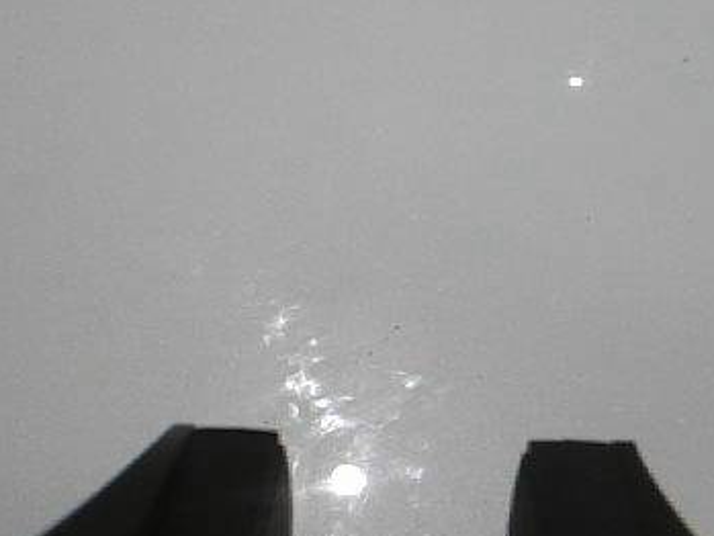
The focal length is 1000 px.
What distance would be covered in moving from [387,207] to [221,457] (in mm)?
373

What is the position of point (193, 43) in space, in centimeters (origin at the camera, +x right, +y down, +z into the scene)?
(-9.1, -12.5, 56.6)

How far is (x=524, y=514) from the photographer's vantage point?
0.11 meters

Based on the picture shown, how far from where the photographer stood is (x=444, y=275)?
0.45 m

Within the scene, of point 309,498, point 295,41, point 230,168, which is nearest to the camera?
point 309,498

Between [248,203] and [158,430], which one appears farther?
[248,203]

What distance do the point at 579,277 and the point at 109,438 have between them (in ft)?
0.70

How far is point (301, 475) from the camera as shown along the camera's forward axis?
0.38m

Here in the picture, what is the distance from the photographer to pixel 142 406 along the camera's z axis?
40.2 centimetres

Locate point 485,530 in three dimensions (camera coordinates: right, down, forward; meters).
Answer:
(0.047, 0.096, 0.364)

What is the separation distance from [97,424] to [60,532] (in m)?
0.32

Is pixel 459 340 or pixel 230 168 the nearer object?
pixel 459 340

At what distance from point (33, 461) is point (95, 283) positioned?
90mm

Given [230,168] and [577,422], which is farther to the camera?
[230,168]

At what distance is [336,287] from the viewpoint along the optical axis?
443mm

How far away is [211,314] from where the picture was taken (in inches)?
17.08

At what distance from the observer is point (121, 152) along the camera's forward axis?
0.51 metres

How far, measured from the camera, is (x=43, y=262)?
0.46 m

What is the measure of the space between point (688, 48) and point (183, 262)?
0.31m

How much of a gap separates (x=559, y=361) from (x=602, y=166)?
12.7cm

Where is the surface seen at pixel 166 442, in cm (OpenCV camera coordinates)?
(-2.1, 1.9, 11.2)

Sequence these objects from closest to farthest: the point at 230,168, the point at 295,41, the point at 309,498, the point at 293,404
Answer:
the point at 309,498, the point at 293,404, the point at 230,168, the point at 295,41

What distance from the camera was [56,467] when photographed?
1.260 ft
